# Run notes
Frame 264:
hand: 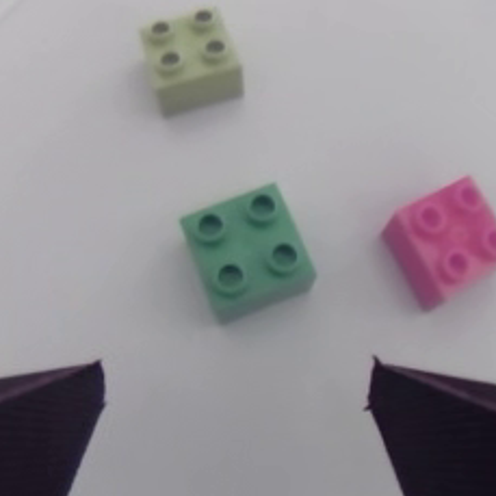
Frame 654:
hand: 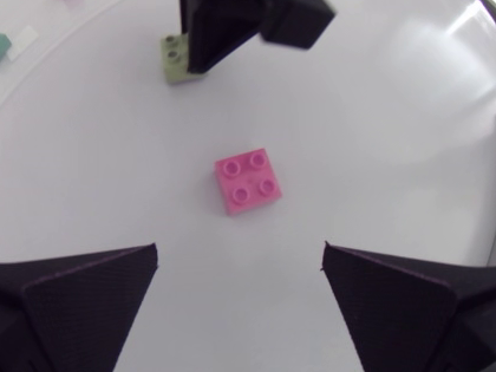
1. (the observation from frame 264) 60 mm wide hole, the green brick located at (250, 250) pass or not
Yes
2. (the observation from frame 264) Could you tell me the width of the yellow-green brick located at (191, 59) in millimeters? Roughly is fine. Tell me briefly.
Roughly 28 mm.
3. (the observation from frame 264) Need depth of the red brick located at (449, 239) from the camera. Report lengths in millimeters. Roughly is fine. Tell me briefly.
About 140 mm.
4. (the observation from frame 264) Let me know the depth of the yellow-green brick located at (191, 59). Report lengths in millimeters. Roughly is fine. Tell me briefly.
Somewhere near 162 mm.
